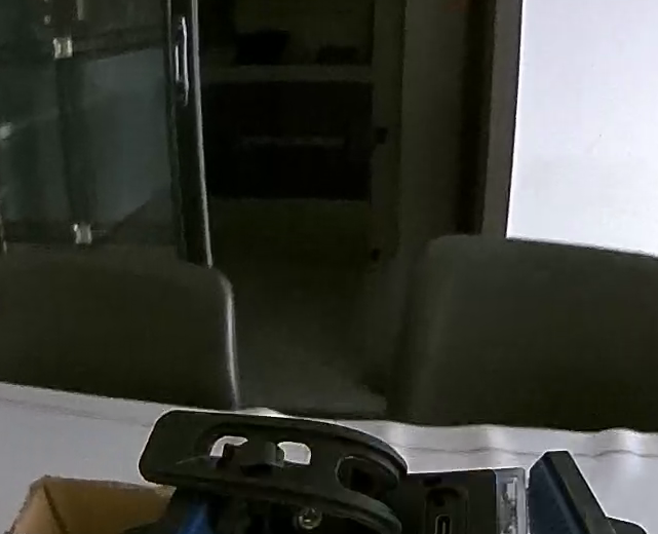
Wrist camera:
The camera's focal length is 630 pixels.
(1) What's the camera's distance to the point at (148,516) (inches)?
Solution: 12.2 in
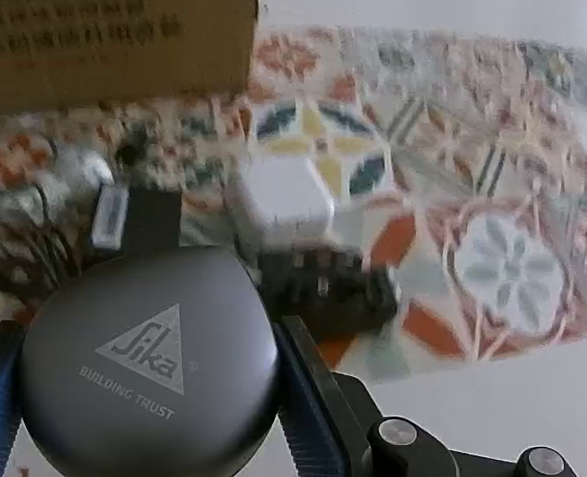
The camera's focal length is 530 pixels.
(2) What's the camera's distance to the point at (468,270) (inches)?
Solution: 10.9 in
